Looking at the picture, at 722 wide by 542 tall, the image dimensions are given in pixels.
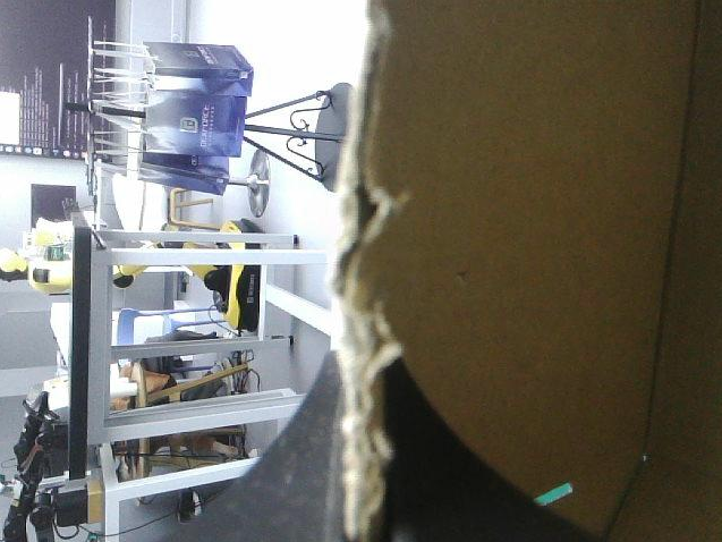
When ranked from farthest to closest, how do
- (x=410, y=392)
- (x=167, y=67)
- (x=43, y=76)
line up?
(x=43, y=76)
(x=167, y=67)
(x=410, y=392)

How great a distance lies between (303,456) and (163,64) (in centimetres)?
261.0

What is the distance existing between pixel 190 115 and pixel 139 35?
7.396 feet

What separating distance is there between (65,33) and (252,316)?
2540 millimetres

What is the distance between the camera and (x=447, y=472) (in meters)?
0.074

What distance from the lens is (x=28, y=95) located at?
4027mm

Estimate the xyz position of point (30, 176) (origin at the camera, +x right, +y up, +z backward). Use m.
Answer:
(-2.444, 0.703, -4.137)

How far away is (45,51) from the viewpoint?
4014mm

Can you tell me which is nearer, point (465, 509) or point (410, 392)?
point (465, 509)

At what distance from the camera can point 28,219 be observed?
13.694 ft

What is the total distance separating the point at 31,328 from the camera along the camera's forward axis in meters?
4.290

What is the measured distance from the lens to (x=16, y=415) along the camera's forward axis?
14.010ft

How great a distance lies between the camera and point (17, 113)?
4015mm

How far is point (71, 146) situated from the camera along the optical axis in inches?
165.52

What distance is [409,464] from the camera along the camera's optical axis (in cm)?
7.6

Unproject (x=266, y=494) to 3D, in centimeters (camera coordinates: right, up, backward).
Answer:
(-1.1, -2.7, -6.9)

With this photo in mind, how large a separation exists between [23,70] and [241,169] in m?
1.799

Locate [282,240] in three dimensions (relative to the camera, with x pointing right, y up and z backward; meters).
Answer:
(-0.464, 0.179, -3.315)

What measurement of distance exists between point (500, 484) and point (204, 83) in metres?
2.602

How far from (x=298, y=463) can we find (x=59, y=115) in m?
4.770

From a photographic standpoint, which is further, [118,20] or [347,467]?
[118,20]

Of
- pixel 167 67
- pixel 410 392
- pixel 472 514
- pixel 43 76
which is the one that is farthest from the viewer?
pixel 43 76
